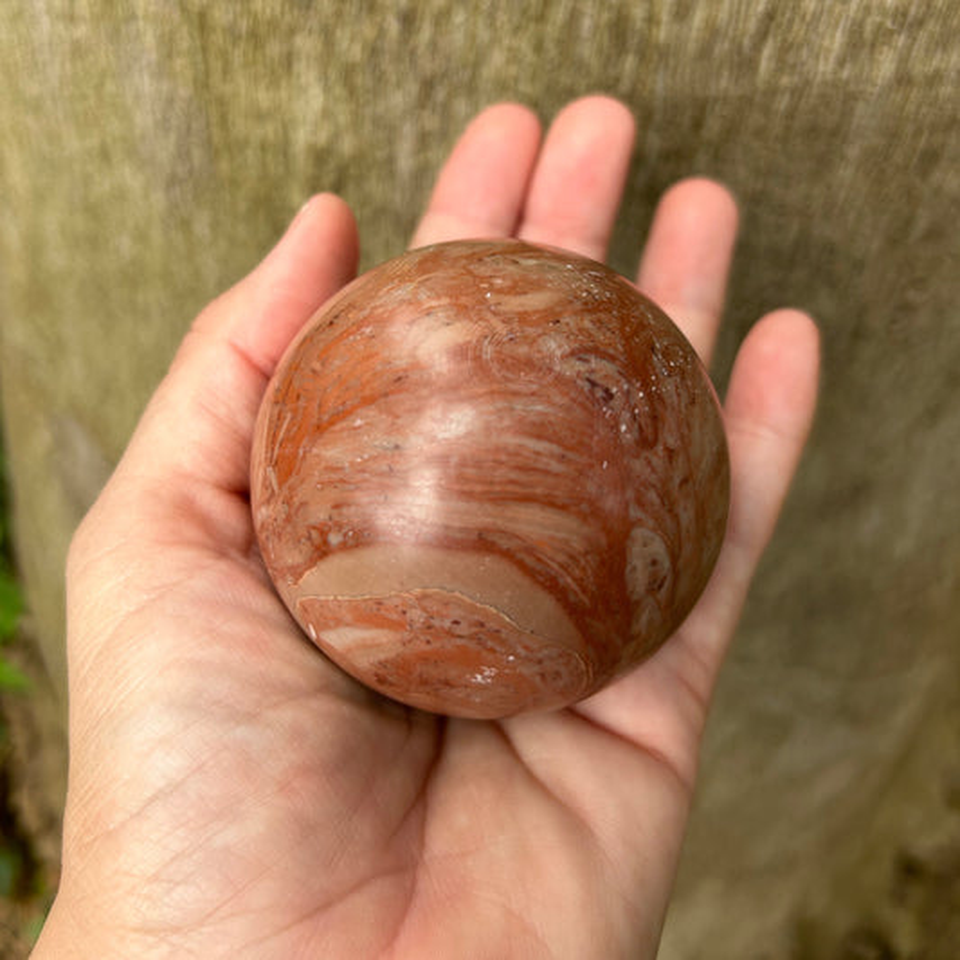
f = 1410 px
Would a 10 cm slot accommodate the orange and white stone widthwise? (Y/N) Y.
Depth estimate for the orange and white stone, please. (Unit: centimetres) Roughly 18.9 cm.
